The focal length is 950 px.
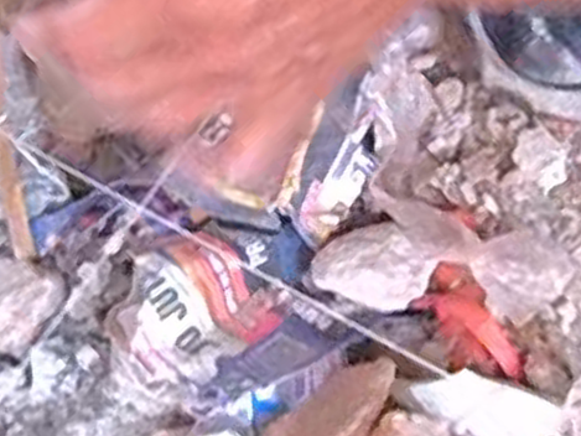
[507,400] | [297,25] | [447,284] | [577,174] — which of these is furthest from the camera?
[577,174]

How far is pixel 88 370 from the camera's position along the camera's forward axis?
0.380 m

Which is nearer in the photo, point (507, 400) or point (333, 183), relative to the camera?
point (507, 400)

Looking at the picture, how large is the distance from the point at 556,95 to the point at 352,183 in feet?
0.317

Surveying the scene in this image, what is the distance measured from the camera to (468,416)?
34.6 centimetres

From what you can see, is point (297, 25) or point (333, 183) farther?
point (333, 183)

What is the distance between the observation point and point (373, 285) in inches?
14.63

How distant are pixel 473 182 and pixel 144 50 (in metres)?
0.185

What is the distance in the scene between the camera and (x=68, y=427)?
1.165 feet

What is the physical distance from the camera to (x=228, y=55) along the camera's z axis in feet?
0.885

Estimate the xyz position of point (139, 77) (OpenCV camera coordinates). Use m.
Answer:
(-0.045, -0.042, 0.276)

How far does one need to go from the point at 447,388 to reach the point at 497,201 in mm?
90

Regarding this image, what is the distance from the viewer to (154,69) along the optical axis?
0.274 meters

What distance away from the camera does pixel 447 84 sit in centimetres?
43.7

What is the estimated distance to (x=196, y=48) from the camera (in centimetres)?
26.7

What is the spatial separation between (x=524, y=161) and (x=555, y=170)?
1.3 cm

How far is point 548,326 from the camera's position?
1.237 ft

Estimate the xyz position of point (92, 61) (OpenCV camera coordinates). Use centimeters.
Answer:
(-5.8, -4.6, 27.2)

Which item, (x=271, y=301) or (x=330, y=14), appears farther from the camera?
(x=271, y=301)

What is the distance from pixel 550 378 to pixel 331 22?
164 millimetres

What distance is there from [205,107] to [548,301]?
16.1 cm

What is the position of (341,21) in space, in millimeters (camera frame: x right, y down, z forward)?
(14, -56, 273)

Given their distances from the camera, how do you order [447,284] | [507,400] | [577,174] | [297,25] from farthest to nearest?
[577,174] → [447,284] → [507,400] → [297,25]
